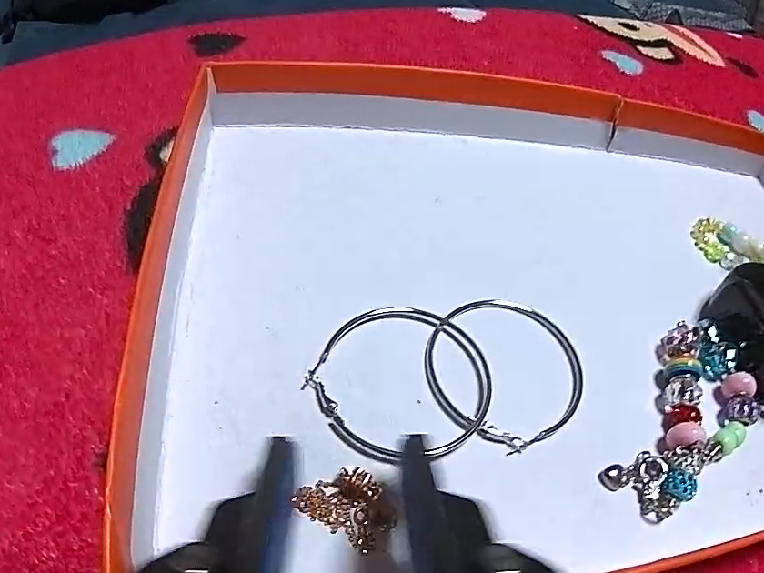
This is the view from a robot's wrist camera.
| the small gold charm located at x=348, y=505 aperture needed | 2.3 cm |
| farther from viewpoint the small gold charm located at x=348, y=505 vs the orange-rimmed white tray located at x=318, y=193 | The orange-rimmed white tray |
